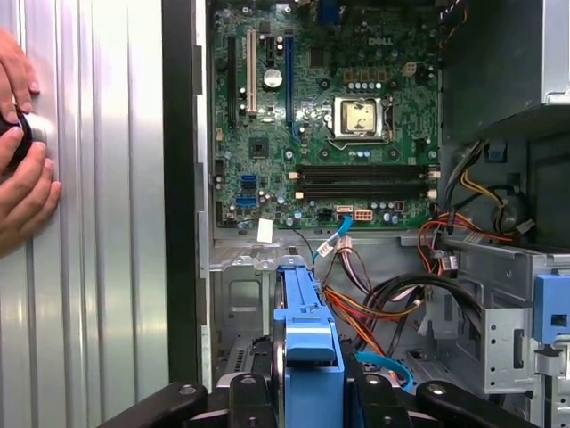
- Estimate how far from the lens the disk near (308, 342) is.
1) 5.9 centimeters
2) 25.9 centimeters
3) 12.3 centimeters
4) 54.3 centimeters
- 3
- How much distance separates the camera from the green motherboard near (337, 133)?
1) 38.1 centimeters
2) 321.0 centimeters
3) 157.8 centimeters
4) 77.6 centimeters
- 1
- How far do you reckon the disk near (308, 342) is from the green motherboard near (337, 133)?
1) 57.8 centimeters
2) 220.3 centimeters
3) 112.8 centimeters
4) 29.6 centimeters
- 4
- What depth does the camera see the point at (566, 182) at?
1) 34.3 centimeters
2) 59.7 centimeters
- 1
